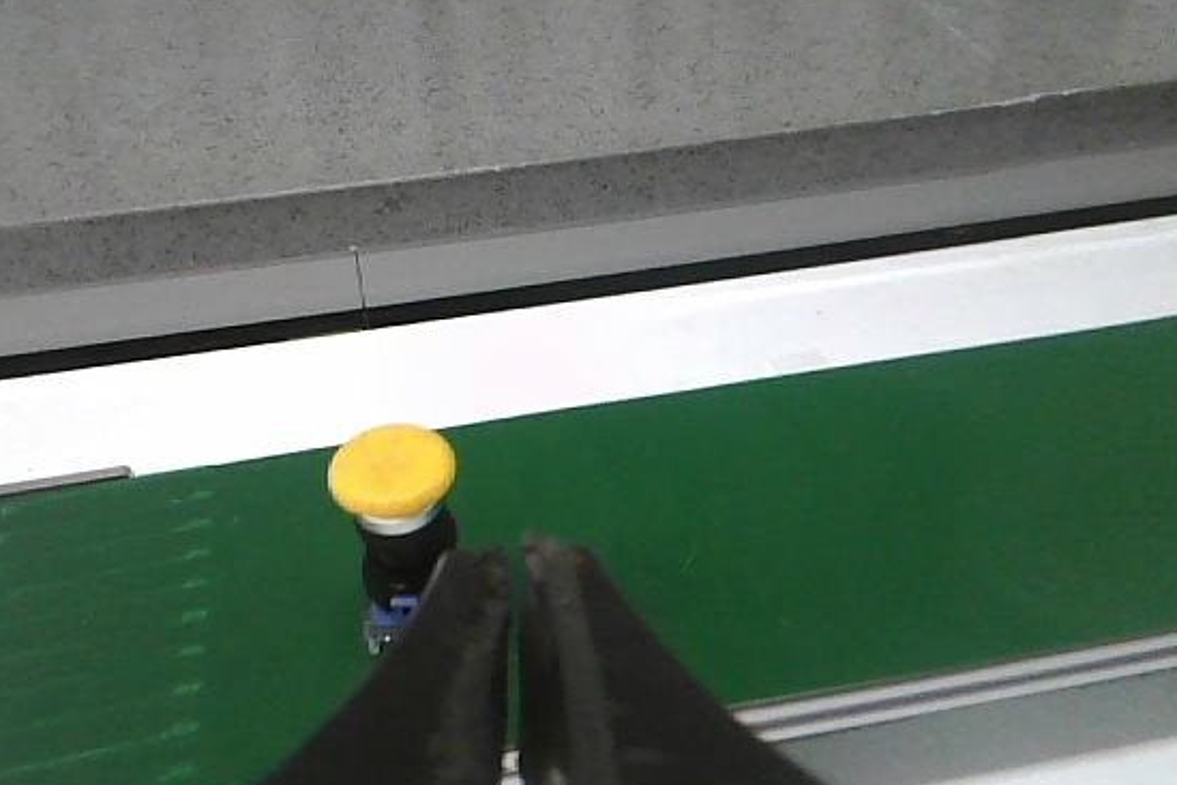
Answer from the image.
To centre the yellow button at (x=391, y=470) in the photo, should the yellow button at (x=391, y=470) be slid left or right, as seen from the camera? right
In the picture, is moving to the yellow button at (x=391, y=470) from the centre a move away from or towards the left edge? towards
